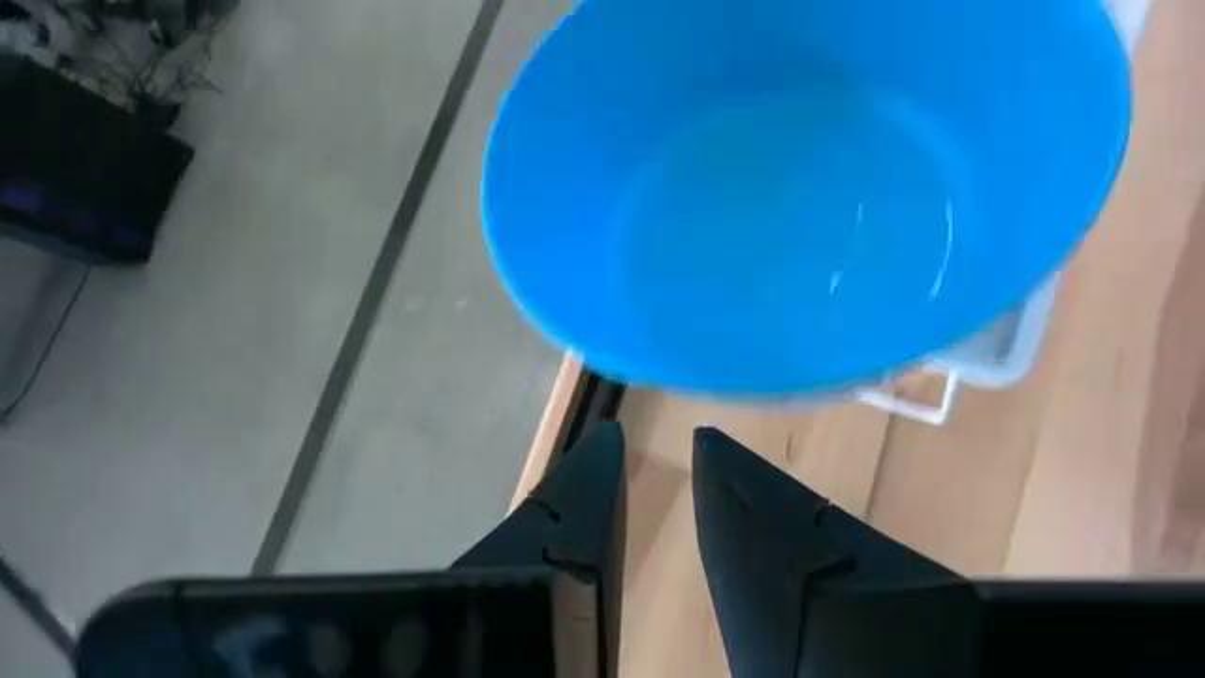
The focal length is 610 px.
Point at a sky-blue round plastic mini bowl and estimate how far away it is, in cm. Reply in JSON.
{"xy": [797, 181], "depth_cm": 15.7}
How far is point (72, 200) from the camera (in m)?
1.838
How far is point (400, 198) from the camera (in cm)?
162.8
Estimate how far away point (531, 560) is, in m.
0.061
